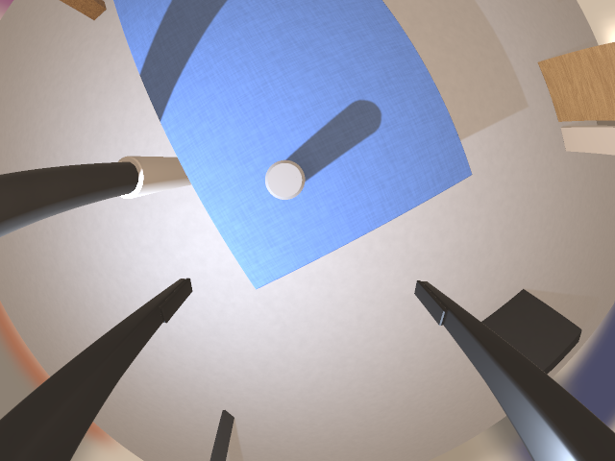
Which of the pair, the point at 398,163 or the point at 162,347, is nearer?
the point at 398,163

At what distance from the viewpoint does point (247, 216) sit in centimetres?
46.5

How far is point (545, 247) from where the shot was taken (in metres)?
1.480

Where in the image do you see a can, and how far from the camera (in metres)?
(284, 180), 0.320 metres

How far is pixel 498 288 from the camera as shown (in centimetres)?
153.9

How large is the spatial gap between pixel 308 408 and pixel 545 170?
9.167ft

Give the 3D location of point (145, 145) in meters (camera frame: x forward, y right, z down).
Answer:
(1.194, -0.952, -0.500)

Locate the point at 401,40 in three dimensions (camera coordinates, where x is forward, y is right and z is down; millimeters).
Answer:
(383, 192, -390)

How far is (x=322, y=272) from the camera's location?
1427 mm

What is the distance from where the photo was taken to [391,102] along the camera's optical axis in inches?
16.48

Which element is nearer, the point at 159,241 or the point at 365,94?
the point at 365,94

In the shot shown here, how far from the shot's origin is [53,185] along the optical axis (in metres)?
0.191

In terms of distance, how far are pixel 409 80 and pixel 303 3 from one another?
0.889ft

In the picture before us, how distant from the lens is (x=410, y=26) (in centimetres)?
106.4

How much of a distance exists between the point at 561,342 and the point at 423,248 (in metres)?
1.312

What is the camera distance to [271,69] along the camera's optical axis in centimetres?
39.6

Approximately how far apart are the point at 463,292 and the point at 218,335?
1754mm
